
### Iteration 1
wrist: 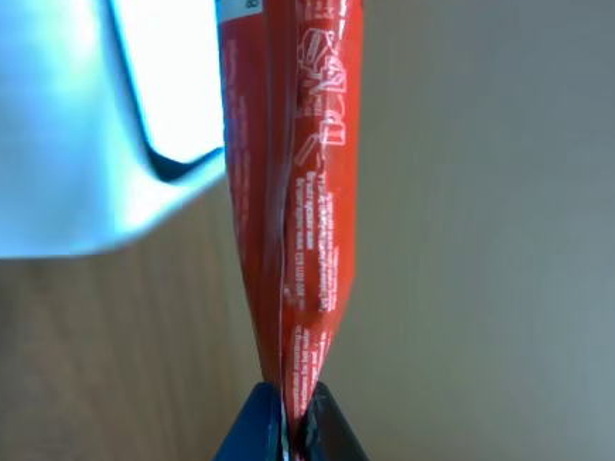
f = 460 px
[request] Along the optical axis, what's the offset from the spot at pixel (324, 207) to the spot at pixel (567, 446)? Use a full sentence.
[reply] Taking the spot at pixel (324, 207) as the reference, the spot at pixel (567, 446) is farther away by 13.2 in.
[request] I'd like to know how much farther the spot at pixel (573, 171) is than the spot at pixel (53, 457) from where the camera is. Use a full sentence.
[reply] Depth-wise, the spot at pixel (573, 171) exceeds the spot at pixel (53, 457) by 4.0 in.

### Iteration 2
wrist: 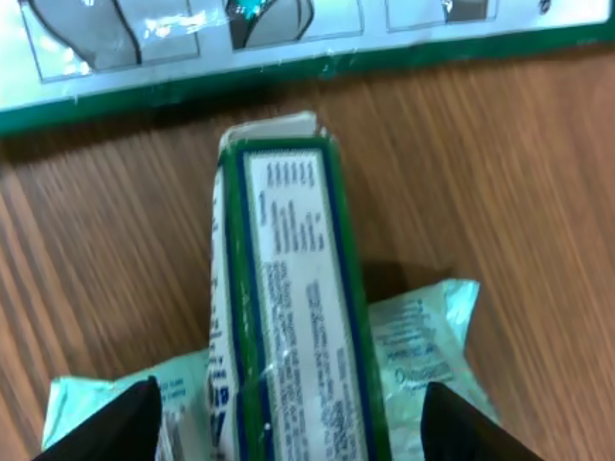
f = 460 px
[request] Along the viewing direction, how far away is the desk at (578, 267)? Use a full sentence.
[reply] By my estimate, the desk at (578, 267) is 6.7 in from the camera.

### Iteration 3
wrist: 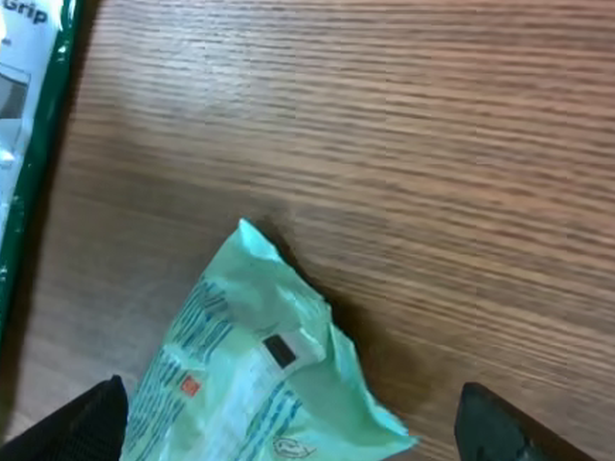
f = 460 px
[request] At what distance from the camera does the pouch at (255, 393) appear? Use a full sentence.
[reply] The camera sees the pouch at (255, 393) at a depth of 4.8 in.
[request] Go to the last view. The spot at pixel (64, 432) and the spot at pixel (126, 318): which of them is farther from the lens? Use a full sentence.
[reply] Depth comparison of the spot at pixel (64, 432) and the spot at pixel (126, 318): the farther is the spot at pixel (126, 318).
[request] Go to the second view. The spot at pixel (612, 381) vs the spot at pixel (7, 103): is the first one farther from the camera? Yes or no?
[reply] yes
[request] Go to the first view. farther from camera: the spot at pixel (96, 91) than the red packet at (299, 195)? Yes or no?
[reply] yes
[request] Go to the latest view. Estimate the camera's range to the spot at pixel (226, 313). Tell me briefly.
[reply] The spot at pixel (226, 313) sits 5.3 in from the camera.
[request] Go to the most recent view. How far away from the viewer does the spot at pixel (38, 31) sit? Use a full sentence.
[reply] The spot at pixel (38, 31) has a depth from the camera of 6.6 in.
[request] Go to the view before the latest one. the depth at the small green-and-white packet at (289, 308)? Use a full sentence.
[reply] The photo places the small green-and-white packet at (289, 308) at a depth of 3.6 in.
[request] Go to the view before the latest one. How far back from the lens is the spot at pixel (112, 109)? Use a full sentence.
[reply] The camera is separated from the spot at pixel (112, 109) by 4.5 in.
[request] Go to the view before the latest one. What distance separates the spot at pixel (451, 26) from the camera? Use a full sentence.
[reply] The distance between the lens and the spot at pixel (451, 26) is 5.6 in.
